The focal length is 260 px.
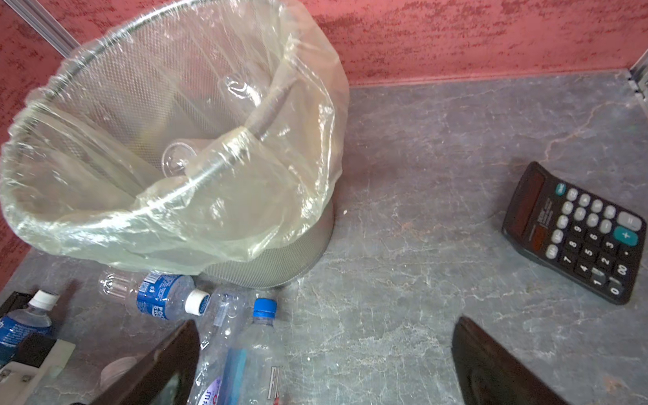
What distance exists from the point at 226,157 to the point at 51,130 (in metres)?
0.21

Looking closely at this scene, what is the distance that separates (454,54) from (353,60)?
195mm

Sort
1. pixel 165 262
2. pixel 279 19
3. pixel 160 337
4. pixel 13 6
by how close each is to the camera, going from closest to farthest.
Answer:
1. pixel 165 262
2. pixel 279 19
3. pixel 160 337
4. pixel 13 6

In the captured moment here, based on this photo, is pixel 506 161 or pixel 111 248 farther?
pixel 506 161

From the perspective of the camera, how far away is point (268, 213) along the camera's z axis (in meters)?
0.19

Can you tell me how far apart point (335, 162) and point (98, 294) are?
523 millimetres

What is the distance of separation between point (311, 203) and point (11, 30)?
81.6 cm

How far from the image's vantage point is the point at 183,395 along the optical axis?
9.1 cm

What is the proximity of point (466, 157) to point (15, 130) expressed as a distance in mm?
547

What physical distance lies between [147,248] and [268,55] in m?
0.23

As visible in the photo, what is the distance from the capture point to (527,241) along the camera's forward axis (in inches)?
13.29

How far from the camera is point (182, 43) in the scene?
309mm

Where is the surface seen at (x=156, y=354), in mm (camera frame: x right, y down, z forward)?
(-49, 41, 80)

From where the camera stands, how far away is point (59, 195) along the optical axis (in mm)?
209

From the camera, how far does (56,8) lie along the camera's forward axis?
1.820 feet

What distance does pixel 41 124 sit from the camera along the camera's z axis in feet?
0.78

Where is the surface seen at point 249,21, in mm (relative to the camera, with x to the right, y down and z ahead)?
(-80, -183, 275)

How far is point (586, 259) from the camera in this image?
32.3 cm

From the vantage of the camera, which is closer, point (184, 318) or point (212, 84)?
point (212, 84)

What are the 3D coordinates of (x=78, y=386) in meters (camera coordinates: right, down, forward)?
(-0.366, 0.254, 0.408)

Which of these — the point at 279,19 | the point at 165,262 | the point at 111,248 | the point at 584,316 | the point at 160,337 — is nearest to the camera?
the point at 111,248

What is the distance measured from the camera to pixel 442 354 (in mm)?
330

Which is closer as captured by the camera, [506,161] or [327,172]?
[327,172]
